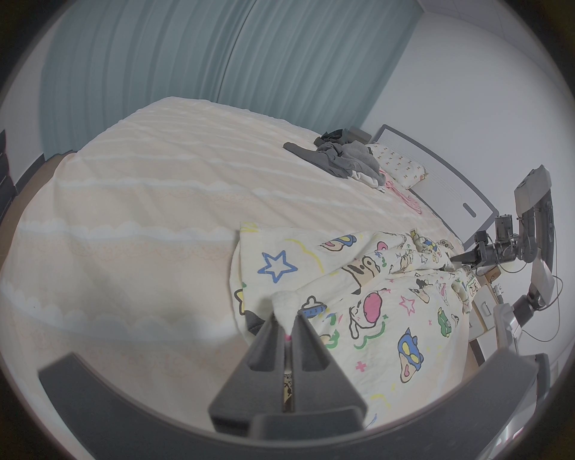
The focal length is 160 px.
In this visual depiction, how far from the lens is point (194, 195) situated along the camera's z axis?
15.3 cm

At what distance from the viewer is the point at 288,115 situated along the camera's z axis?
125.3 cm

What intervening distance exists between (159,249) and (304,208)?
0.177 meters

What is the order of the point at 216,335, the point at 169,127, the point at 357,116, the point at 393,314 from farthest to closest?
1. the point at 357,116
2. the point at 169,127
3. the point at 393,314
4. the point at 216,335

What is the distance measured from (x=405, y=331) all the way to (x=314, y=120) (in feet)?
5.910

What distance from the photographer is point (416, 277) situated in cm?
16.2

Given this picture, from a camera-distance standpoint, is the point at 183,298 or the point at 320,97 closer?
the point at 183,298

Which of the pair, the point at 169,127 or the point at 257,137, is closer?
the point at 169,127

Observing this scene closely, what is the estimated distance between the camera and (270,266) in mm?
105

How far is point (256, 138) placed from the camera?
0.386 metres

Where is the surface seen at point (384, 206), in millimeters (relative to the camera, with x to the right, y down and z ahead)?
(289, -69, 408)

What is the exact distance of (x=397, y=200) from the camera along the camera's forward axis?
0.571 metres

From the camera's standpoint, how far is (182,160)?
190 mm

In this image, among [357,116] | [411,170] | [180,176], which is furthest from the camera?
[357,116]

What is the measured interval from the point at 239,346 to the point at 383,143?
6.666 ft

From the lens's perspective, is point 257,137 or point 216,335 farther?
point 257,137

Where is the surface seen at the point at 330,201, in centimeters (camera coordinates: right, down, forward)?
(7.8, -5.0, 26.8)

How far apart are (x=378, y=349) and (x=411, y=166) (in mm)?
1623

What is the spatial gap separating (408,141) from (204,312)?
6.408 feet

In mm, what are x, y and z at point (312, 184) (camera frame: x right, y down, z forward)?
(50, -87, 292)

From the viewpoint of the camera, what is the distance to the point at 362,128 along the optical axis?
1626 mm

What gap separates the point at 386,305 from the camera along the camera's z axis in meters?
0.113

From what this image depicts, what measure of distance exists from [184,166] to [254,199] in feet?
0.374
